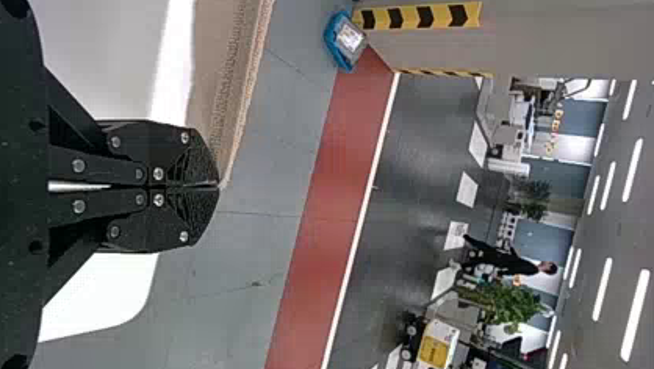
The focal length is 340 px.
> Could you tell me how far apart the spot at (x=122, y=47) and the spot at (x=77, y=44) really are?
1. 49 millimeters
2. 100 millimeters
1
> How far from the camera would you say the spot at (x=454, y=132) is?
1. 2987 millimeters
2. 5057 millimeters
2
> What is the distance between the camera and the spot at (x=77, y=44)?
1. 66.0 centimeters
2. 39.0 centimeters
2
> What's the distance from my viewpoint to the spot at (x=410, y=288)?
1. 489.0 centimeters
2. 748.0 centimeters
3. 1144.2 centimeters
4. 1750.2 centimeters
1
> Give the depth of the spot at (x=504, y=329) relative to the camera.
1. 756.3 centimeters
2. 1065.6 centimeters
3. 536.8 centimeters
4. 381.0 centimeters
1
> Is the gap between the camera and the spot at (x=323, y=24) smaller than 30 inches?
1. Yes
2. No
2
